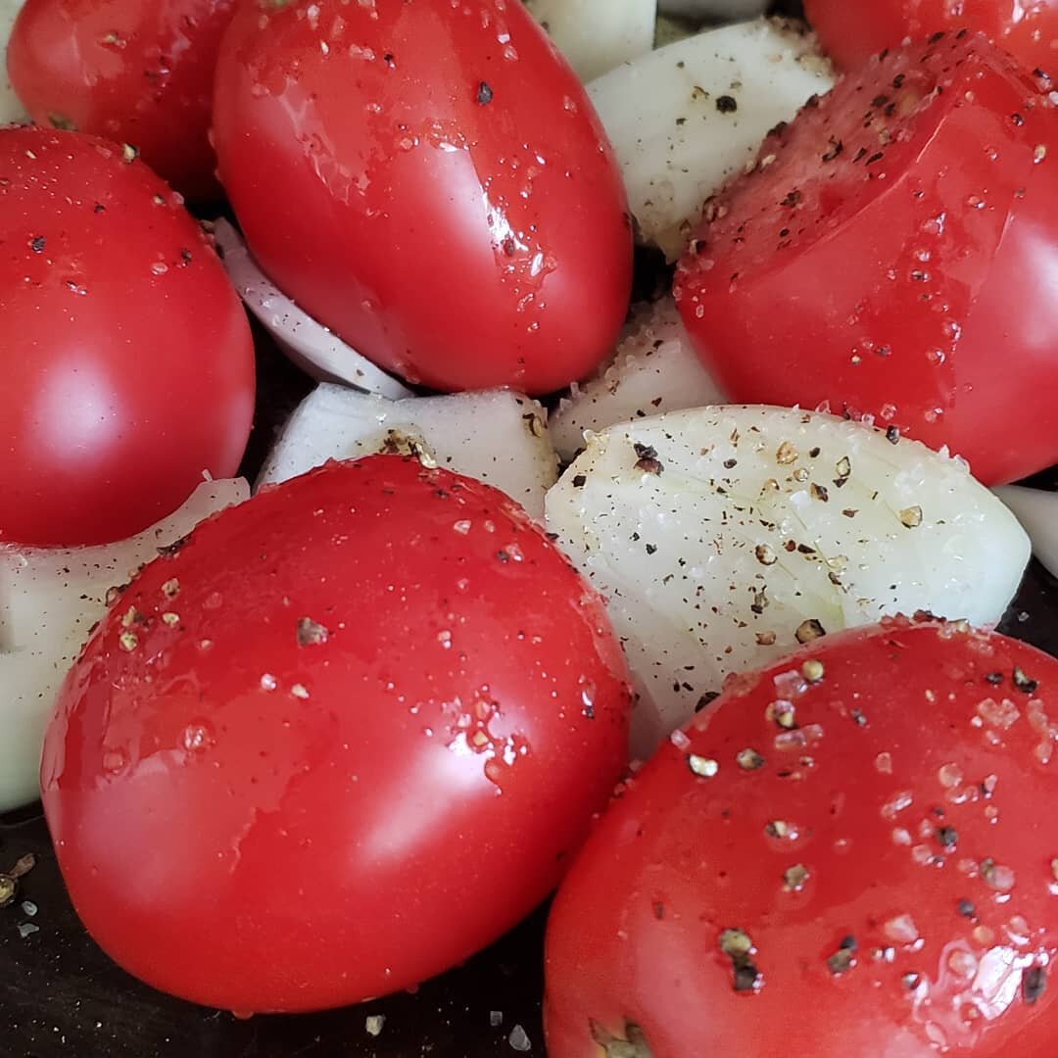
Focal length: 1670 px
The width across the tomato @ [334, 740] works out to 4.7cm.
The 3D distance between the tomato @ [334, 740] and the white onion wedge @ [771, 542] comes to 5.9cm.
